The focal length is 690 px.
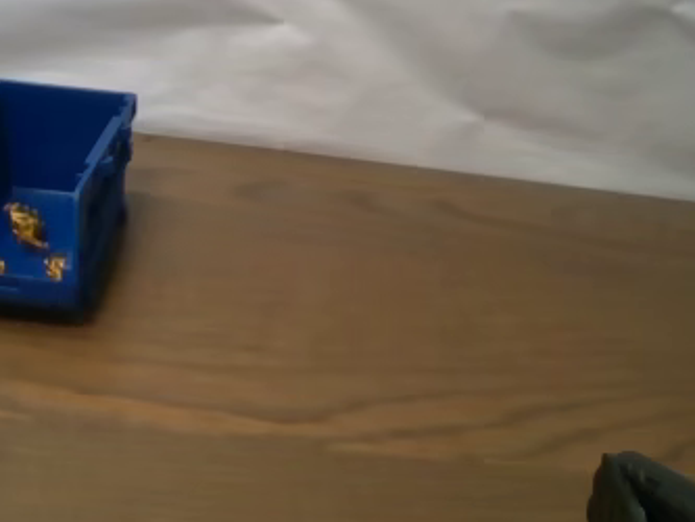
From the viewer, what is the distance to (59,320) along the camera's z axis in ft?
1.207

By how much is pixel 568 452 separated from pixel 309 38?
1.228 feet

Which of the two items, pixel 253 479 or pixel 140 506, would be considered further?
pixel 253 479

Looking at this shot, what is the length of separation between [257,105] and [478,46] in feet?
0.633

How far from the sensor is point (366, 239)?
1.669 ft

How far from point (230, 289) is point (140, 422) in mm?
122

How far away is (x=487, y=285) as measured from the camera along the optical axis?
0.486 metres

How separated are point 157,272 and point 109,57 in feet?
0.772

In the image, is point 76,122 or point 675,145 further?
point 675,145

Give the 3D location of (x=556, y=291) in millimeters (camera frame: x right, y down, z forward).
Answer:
(144, 21, 494)

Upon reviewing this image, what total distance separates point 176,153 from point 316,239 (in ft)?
0.538

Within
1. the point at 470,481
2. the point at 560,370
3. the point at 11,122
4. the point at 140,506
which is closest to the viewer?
the point at 140,506

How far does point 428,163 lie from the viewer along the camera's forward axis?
2.088 feet

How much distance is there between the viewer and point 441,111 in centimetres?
60.9

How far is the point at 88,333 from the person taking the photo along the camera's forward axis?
36.4 centimetres

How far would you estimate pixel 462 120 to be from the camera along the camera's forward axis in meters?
0.616

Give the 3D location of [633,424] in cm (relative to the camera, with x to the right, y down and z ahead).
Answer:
(15.3, 8.8, 38.8)

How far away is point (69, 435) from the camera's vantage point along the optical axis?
0.996 ft

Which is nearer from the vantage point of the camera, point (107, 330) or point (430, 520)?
point (430, 520)

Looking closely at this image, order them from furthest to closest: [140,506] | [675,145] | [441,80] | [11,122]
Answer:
[675,145]
[441,80]
[11,122]
[140,506]

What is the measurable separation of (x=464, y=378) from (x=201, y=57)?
34.6 centimetres

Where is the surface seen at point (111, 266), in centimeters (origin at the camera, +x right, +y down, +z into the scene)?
(-15.0, 0.3, 42.1)

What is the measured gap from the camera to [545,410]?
0.385 m
